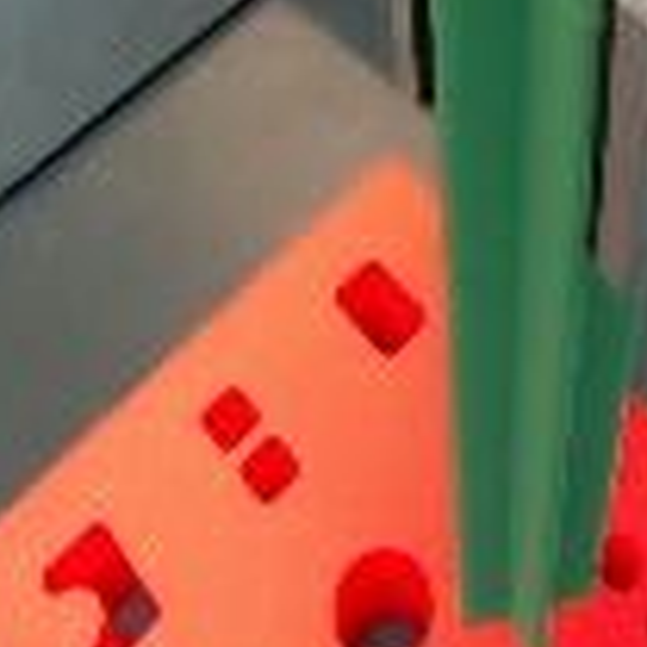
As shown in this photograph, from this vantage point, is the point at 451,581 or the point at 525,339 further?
the point at 451,581

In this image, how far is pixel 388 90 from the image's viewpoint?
20.83 inches

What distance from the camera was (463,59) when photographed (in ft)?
0.424

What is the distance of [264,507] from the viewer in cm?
36.7

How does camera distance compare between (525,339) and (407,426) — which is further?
(407,426)

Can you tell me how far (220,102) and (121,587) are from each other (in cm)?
21.8

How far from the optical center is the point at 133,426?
1.280 feet

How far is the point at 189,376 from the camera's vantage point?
1.305 ft

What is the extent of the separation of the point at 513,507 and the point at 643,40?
0.093 metres

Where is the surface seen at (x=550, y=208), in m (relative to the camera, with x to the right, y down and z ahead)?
(0.032, -0.012, 0.136)

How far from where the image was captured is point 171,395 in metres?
0.395

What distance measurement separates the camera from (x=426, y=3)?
140mm

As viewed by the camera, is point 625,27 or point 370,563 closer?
point 625,27

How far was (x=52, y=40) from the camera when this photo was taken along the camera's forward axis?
1.712 feet

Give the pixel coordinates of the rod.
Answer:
(525, 289)

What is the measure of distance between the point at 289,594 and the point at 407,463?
0.057m

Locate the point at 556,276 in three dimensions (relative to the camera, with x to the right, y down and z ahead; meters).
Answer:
(0.034, -0.005, 0.140)

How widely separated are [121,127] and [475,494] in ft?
1.271
